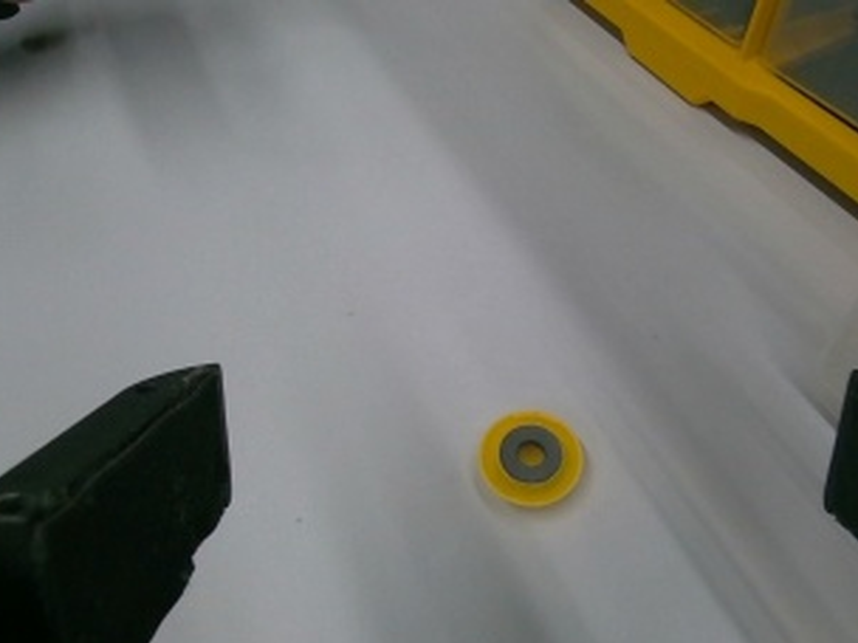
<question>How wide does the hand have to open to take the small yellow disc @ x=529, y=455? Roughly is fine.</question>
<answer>0.03 m</answer>
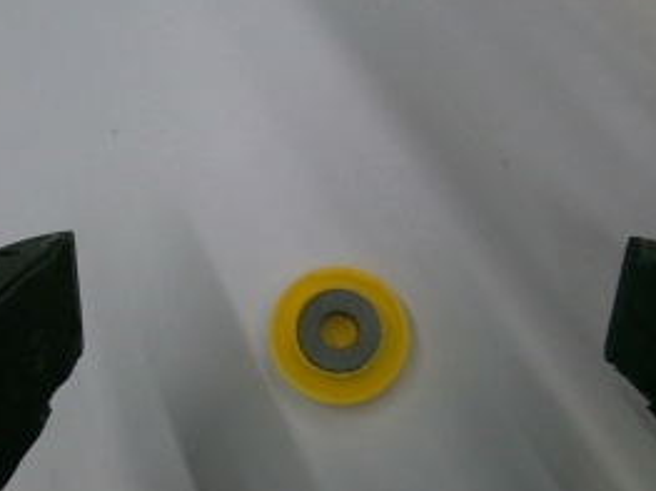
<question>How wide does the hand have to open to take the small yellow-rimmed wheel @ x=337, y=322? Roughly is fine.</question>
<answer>0.03 m</answer>
